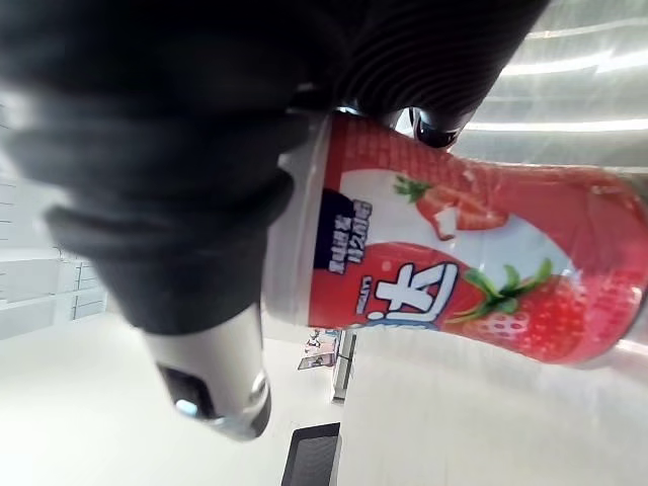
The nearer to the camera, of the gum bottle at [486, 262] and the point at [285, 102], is the point at [285, 102].
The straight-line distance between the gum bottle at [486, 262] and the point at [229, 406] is 8 cm.
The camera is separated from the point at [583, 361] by 9 cm.
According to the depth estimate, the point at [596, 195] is 8 cm from the camera.
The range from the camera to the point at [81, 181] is 5 cm.
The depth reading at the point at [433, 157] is 9 cm.
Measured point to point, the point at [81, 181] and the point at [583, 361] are 13 cm apart.
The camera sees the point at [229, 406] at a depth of 7 cm.
